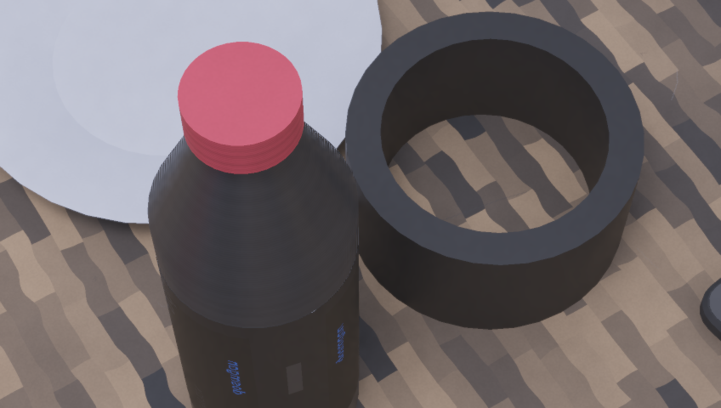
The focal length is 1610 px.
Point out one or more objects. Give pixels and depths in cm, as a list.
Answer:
- bottle [257,240]: 40.8 cm

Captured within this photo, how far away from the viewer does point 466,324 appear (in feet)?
1.803

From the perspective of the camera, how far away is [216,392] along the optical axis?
0.483m

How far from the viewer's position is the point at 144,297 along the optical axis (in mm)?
558

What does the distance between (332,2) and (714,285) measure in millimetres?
176

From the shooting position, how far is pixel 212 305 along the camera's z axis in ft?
1.402

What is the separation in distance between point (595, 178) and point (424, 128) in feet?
0.221

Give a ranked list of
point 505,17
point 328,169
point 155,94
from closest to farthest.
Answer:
point 328,169 → point 505,17 → point 155,94

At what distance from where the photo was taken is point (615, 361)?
546 millimetres

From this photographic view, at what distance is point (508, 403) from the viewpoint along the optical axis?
0.538 meters

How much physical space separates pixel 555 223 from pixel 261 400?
11.3 cm

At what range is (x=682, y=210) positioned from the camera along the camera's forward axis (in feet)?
1.886

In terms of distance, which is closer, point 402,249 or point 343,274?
point 343,274

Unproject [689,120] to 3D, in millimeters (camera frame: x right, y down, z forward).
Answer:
(122, -31, 594)

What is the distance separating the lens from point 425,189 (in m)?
0.579

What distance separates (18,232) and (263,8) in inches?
5.01

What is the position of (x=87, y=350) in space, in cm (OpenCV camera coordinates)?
(-9.3, 5.0, 54.8)

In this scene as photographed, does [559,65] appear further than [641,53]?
No
